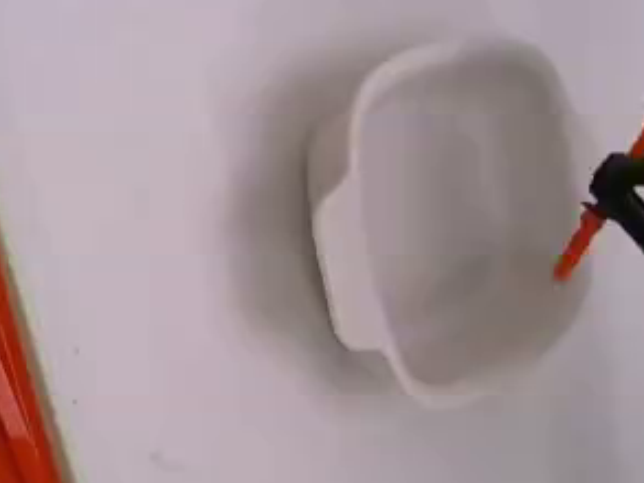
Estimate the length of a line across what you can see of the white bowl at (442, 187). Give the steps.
Actual span ~ 14.6 cm
Edges: (437, 47), (462, 399)
Span in the image = sqrt((462 - 437)**2 + (399 - 47)**2) = 353 px
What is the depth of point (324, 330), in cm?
35.8
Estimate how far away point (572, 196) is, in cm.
43.8
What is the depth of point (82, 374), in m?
0.274
